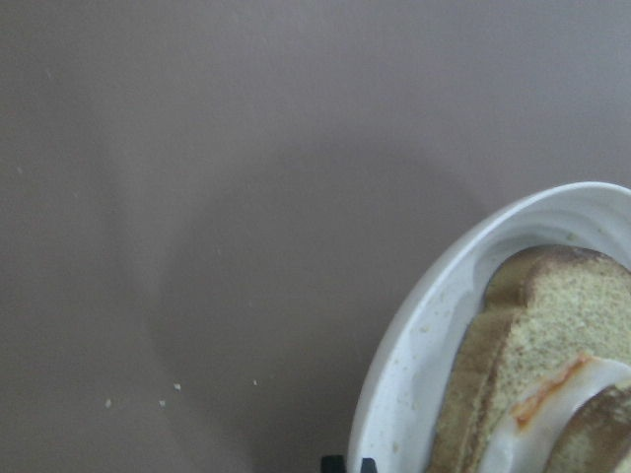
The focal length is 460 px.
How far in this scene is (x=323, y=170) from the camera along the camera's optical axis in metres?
0.230

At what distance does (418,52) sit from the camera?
252mm

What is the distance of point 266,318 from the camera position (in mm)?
218

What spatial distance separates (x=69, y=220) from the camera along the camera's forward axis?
187 millimetres

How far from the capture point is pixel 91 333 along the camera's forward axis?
189mm

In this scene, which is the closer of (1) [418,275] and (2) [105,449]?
(2) [105,449]

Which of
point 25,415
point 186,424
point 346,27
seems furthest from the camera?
point 346,27

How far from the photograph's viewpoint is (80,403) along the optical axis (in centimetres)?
18.7

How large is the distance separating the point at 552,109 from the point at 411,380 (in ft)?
0.687

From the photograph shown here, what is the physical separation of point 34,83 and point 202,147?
0.070 m

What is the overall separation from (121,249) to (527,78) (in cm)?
25.3

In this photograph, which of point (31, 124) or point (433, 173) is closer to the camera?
point (31, 124)

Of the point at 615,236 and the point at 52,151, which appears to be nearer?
the point at 52,151

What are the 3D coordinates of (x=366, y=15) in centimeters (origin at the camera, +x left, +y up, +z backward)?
(-2.6, 11.8, -24.1)

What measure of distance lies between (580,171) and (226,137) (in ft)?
0.759

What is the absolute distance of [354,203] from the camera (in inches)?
9.31

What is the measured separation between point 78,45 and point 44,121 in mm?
35

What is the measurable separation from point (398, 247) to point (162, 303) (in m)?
0.123

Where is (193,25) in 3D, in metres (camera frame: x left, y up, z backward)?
(0.055, 0.097, -0.207)

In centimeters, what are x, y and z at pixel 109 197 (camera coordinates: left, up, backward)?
(8.7, 1.8, -19.3)

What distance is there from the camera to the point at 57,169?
0.186 meters

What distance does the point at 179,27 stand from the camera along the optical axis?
0.205 m

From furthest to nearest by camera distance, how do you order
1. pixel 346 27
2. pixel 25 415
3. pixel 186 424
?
pixel 346 27, pixel 186 424, pixel 25 415
